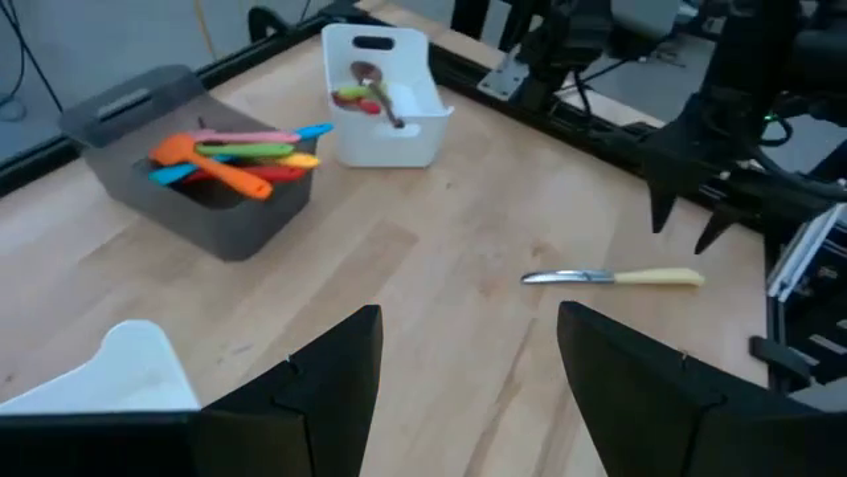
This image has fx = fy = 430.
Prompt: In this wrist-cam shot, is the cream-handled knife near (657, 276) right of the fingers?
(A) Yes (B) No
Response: (A)

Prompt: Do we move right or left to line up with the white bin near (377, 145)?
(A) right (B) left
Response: (B)

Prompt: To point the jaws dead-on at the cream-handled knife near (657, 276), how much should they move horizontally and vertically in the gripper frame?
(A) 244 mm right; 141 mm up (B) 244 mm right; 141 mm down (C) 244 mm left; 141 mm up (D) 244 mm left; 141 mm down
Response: (B)

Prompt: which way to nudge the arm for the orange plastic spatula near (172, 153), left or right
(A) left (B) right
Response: (A)

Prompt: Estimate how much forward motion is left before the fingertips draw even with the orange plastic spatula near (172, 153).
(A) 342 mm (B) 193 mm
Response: (A)

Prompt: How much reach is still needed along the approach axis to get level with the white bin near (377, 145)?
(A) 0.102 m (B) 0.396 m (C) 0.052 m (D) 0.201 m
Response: (B)

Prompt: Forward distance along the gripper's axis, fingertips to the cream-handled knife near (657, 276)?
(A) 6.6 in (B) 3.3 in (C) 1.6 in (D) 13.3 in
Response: (D)

